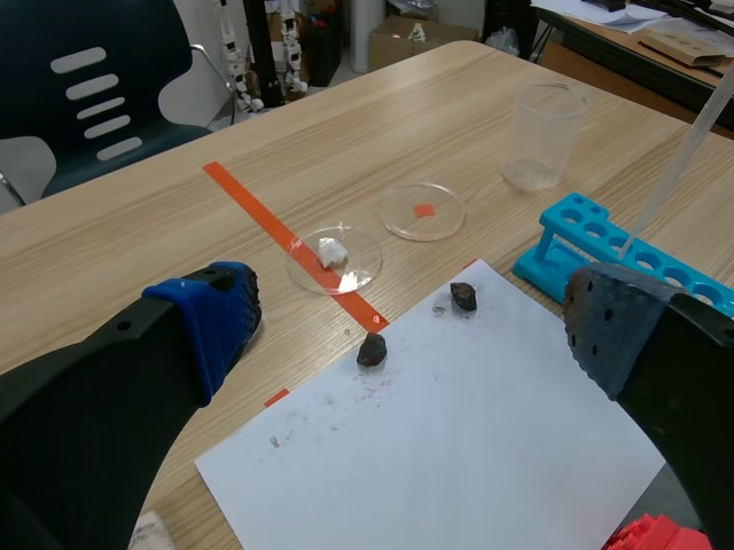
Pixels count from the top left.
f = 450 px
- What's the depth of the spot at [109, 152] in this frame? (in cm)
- 105.6 cm.
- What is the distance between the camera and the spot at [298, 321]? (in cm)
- 38.8 cm.
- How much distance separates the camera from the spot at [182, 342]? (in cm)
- 9.4 cm.
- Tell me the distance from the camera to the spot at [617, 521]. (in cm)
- 28.0 cm.
